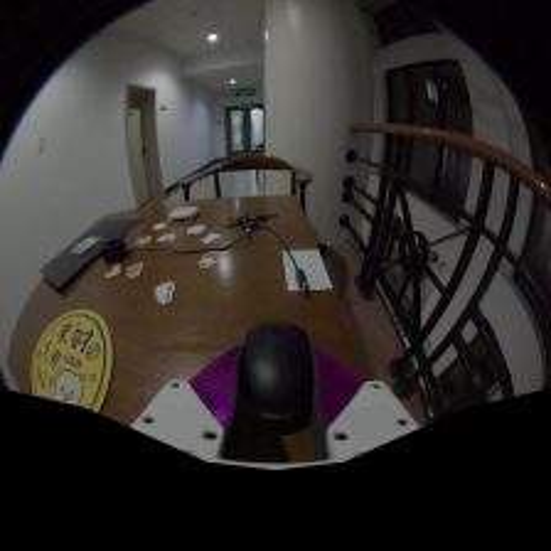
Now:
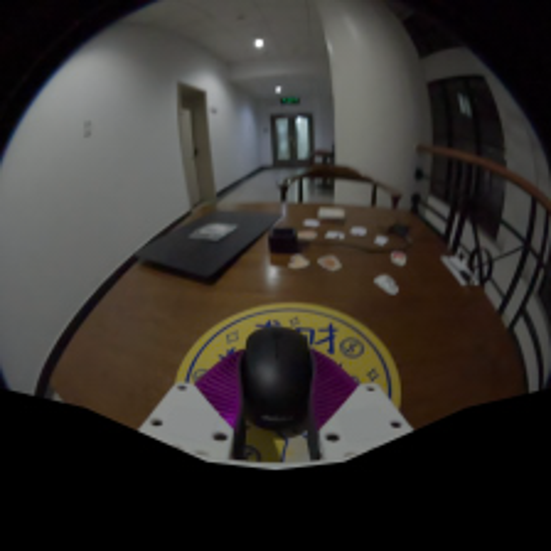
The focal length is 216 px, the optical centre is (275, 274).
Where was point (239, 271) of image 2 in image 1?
[78, 282]
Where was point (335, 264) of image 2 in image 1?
[137, 271]
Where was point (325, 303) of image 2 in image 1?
[102, 311]
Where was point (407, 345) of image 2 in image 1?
[131, 361]
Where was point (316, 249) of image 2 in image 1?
[135, 256]
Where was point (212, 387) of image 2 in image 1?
on the gripper
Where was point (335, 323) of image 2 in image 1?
[96, 329]
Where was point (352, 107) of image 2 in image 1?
[280, 93]
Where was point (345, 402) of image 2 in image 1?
on the gripper
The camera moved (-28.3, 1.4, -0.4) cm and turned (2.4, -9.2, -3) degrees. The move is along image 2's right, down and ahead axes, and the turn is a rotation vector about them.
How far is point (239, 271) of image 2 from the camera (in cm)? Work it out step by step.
In image 1: (78, 282)
Lens distortion: too large to triangulate
Depth: about 34.7 cm
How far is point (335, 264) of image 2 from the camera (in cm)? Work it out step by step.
In image 1: (137, 271)
Lens distortion: too large to triangulate
Depth: about 35.1 cm
